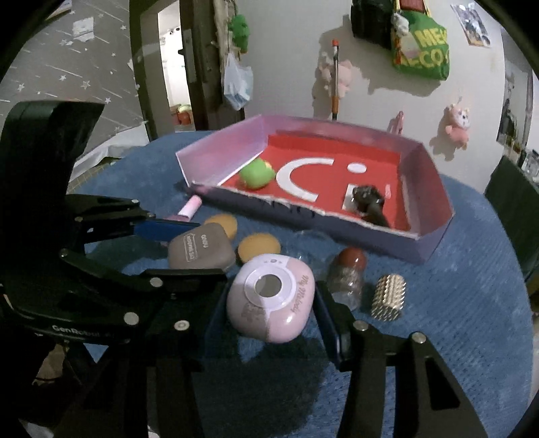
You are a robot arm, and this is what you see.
the studded gold cylinder depth (from camera): 12.9 cm
the green toy at <256, 174> width, estimated: 4.3 cm
